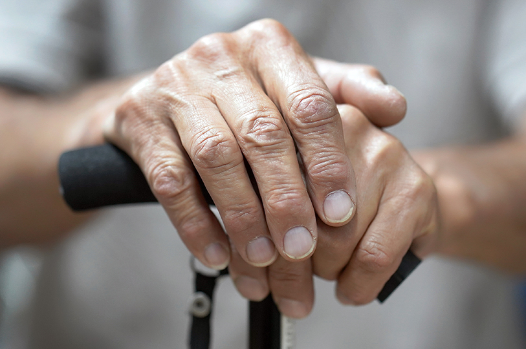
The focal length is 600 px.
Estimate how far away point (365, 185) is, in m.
0.244
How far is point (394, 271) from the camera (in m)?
0.247
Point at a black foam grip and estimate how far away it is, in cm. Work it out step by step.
Pixel: (131, 187)
Edges: (61, 164), (407, 275)
Apparent size = √((407 − 61)² + (275 − 164)²) = 363 px
True size ≈ 14.5 cm
Distance = focal length × true size / apparent size = 600 × 14.5 / 363 = 24.0 cm
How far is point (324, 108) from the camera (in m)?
0.229
